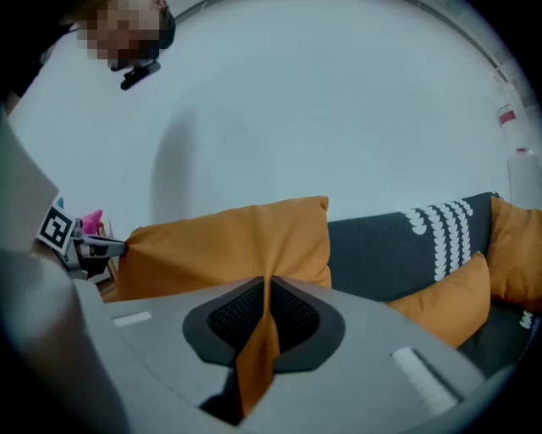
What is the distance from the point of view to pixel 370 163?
10.05 inches

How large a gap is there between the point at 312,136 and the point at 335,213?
0.199m

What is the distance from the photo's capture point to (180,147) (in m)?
0.368

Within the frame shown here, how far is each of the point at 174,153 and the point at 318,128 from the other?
1.607 ft

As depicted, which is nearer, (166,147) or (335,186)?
(335,186)

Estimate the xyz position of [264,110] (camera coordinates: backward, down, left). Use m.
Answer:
(-0.295, -0.295, 0.017)

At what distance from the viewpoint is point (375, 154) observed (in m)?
0.248

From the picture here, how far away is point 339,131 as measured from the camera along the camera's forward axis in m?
0.262

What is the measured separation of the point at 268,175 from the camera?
318 millimetres

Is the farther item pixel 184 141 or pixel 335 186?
pixel 184 141

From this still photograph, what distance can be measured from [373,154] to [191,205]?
554 millimetres

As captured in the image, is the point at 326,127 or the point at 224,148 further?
the point at 224,148

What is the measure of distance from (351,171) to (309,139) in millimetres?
130

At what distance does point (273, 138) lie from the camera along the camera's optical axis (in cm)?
30.2

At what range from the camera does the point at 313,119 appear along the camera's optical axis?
10.71 inches

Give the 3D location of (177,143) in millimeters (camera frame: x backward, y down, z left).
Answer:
(-370, -268, 344)

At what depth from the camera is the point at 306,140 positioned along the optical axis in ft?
0.934

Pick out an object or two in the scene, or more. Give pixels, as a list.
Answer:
- backrest (398,247)
